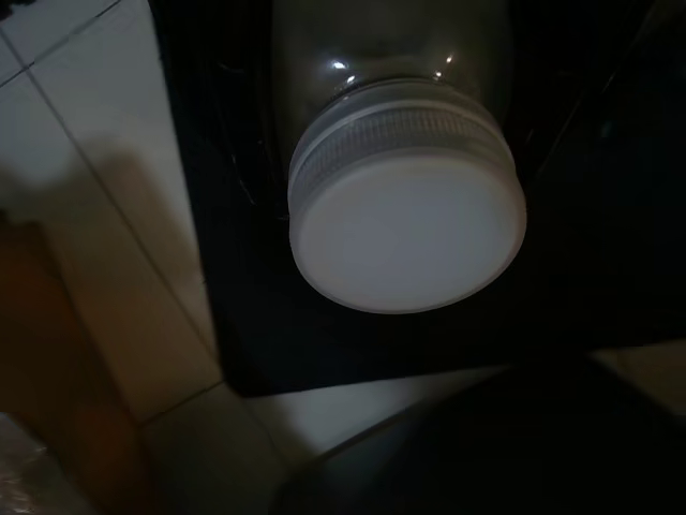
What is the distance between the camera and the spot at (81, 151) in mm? approx. 651 millimeters
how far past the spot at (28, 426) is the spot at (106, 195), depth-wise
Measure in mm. approx. 208 millimeters
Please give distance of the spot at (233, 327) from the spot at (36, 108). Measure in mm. approx. 451 millimeters
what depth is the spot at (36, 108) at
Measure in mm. approx. 650 millimeters
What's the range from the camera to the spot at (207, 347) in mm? approx. 682 millimeters
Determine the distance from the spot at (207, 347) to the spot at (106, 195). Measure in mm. approx. 283 millimeters
